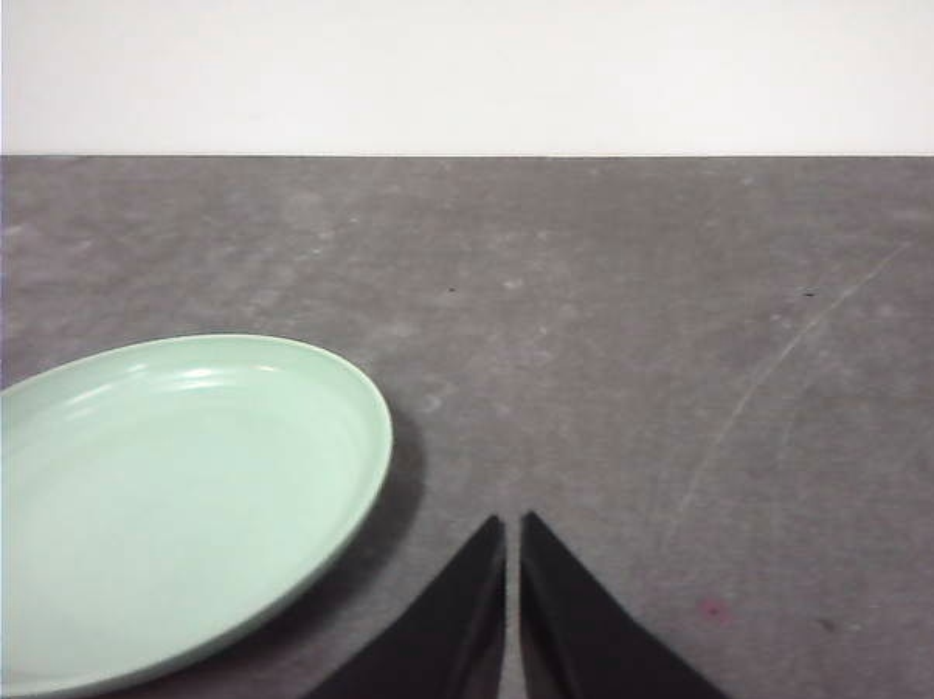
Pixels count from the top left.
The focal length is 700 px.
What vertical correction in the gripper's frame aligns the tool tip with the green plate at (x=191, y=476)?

0.08 meters down.

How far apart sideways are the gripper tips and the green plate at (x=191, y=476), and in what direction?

0.14 meters left.

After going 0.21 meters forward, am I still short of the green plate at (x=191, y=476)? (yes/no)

No.

